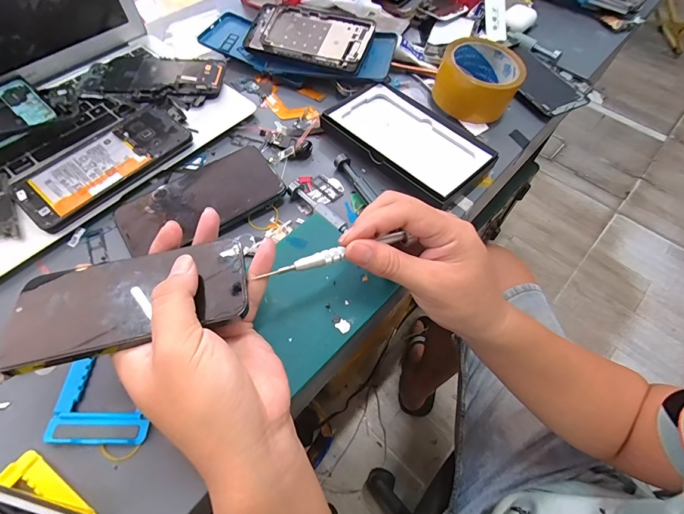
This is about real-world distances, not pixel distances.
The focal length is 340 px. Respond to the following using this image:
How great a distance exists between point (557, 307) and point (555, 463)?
796mm

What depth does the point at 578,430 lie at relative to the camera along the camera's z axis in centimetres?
33.2

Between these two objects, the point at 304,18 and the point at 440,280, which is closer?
the point at 440,280

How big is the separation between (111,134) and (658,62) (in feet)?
8.094

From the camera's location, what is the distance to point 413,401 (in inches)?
34.39

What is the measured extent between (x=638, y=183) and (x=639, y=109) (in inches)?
20.71

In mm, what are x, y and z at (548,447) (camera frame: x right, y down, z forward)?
(258, 237, 428)

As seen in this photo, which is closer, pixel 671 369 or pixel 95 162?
pixel 95 162

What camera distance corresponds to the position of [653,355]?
3.259 ft

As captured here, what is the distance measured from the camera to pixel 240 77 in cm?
44.8

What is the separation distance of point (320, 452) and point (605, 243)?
1186 mm

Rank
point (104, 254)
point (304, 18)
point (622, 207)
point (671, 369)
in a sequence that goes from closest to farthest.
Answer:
point (104, 254) < point (304, 18) < point (671, 369) < point (622, 207)

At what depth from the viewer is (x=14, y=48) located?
0.448 metres

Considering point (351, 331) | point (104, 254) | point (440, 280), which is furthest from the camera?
point (104, 254)

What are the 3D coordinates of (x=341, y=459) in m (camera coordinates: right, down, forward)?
(-0.002, 0.511, 0.864)

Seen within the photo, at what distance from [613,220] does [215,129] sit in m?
1.411

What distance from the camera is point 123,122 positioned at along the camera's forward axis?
1.239ft

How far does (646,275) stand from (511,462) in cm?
107.8

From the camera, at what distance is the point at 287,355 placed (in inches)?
10.31

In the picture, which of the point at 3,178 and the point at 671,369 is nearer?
the point at 3,178

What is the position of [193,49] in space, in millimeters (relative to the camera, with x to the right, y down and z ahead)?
(-219, -306, 505)

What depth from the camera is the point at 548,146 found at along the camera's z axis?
4.807 feet

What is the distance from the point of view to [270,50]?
44.3 centimetres
